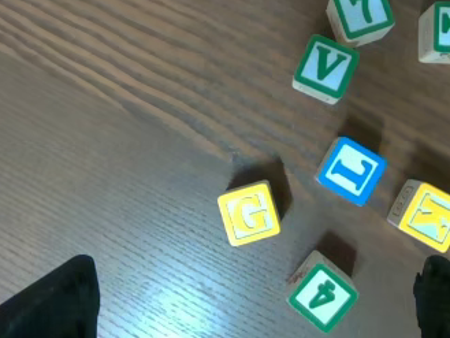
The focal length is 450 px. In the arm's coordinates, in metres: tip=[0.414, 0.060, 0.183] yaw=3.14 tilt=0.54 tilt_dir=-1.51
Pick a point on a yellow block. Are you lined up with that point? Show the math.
Yellow block: pixel (248, 212)
Going straight down, the gripper lands at: (261, 207)
Gap right in the picture ≈ -0.007 m
Gap up in the picture ≈ -0.003 m
Picture right, in the arm's axes = (cos(yaw), sin(yaw)) = (cos(3.14), sin(3.14)) = (-1.000, 0.002)
Picture up, in the arm's axes = (-sin(yaw), cos(yaw)) = (-0.002, -1.000)
Move = gap right × picture right + gap up × picture up = -0.007 × (-1.000, 0.002) + (-0.003) × (-0.002, -1.000) = (0.007, 0.003) m
Goal = tip + move = (0.414, 0.060) + (0.007, 0.003) = (0.421, 0.063) m
Distance to move = √(0.007² + 0.003²) = 0.008 m
Lined up (within 0.02 m)? 0.008 < 0.02, so yes
